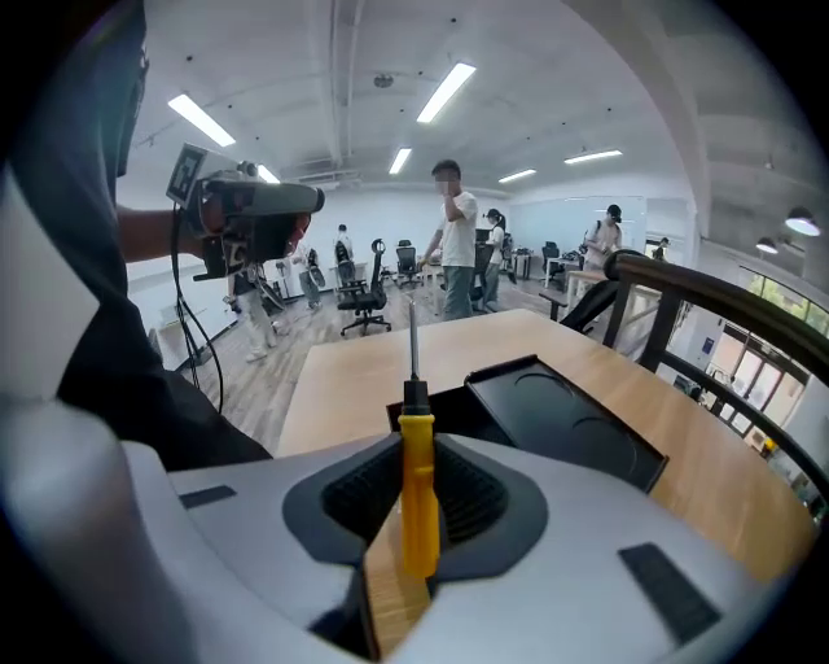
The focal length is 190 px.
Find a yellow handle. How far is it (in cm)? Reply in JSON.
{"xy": [419, 506], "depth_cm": 9.4}
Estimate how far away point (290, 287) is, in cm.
421.2
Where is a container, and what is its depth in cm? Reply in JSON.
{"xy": [571, 420], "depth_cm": 18.5}
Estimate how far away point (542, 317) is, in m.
0.662
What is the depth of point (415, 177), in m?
4.404
